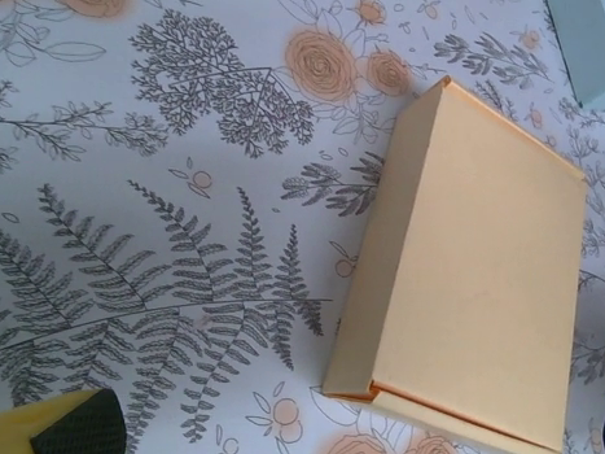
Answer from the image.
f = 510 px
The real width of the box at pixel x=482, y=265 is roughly 10.8 cm.
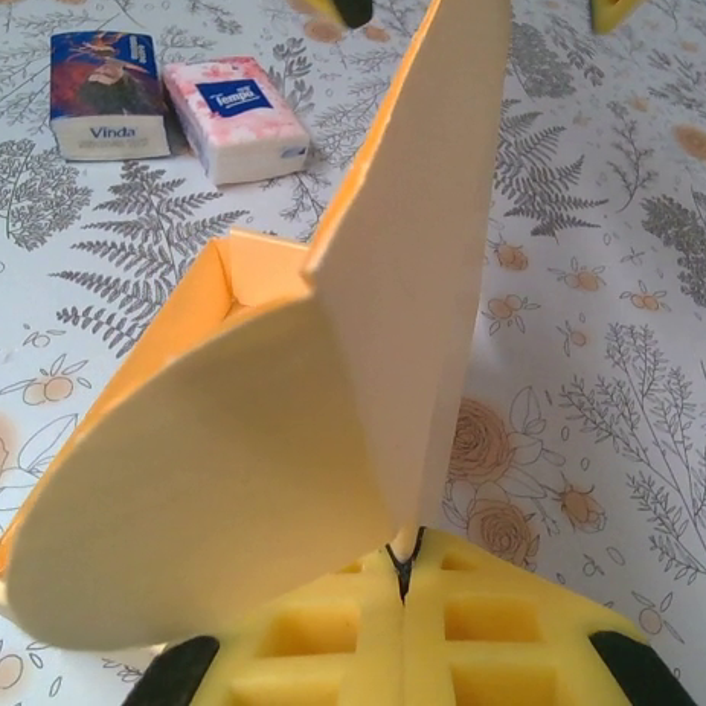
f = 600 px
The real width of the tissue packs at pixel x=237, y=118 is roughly 5.4 cm.
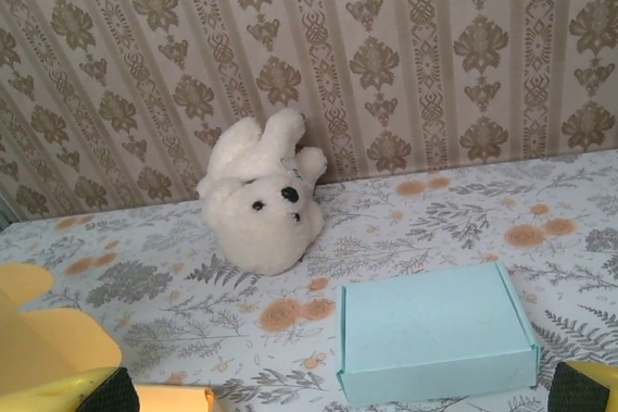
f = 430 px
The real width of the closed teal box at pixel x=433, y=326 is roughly 15.1 cm.
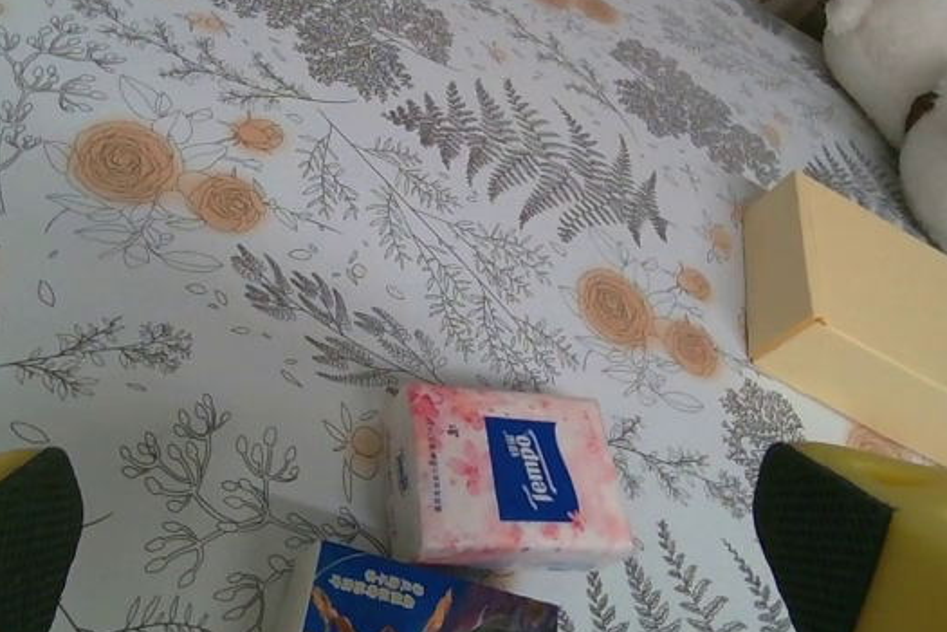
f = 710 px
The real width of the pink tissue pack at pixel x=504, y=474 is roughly 5.2 cm.
